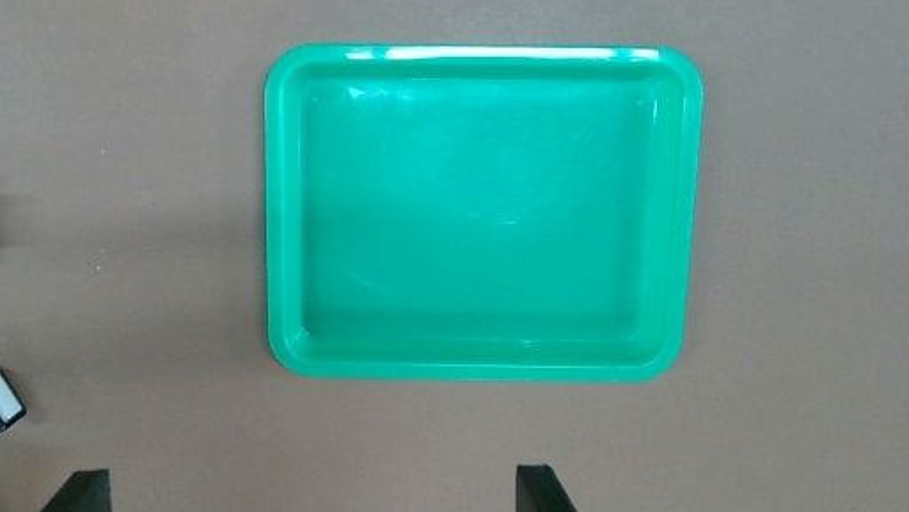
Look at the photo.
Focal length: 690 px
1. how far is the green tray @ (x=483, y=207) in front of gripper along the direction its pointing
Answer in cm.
40.0
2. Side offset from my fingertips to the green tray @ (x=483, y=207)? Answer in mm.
116 right
